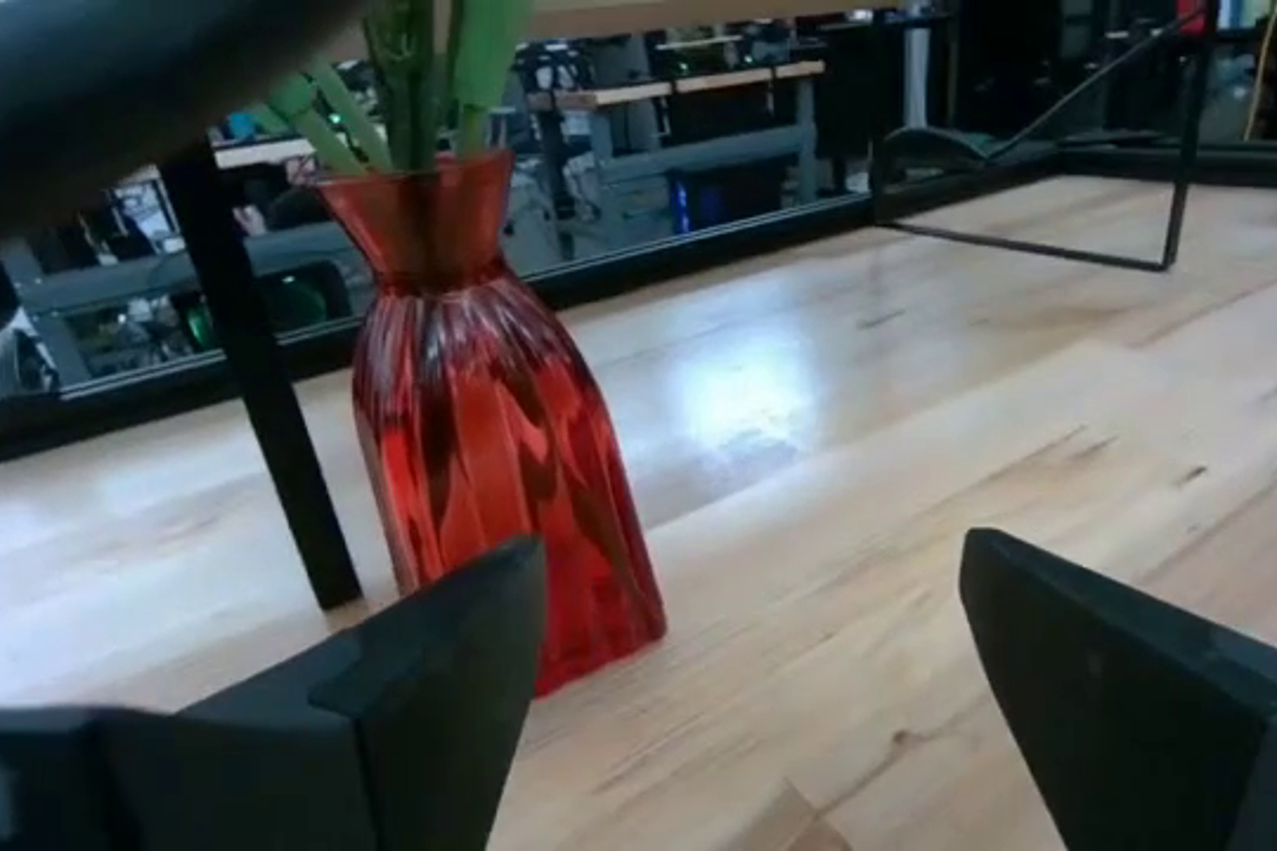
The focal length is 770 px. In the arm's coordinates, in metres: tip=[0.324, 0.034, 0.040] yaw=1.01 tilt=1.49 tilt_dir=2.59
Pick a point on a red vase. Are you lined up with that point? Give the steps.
Red vase: pixel (488, 440)
Spot straight below the gripper: (762, 831)
Error right in the image: about -0.048 m
Error up in the image: about 0.039 m
Image right, in the arm's axes = (cos(yaw), sin(yaw)) = (cos(1.01), sin(1.01)) = (0.532, 0.847)
Image up, in the arm's axes = (-sin(yaw), cos(yaw)) = (-0.847, 0.532)
Move = error right * image right + error up * image up = -0.048 * (0.532, 0.847) + 0.039 * (-0.847, 0.532) = (-0.059, -0.020) m
Target = tip + move = (0.324, 0.034) + (-0.059, -0.020) = (0.265, 0.014) m
Length of the move = sqrt((-0.059)^2 + (-0.020)^2) = 0.062 m
Lined up (within 0.02 m)? 0.062 >= 0.02, so no
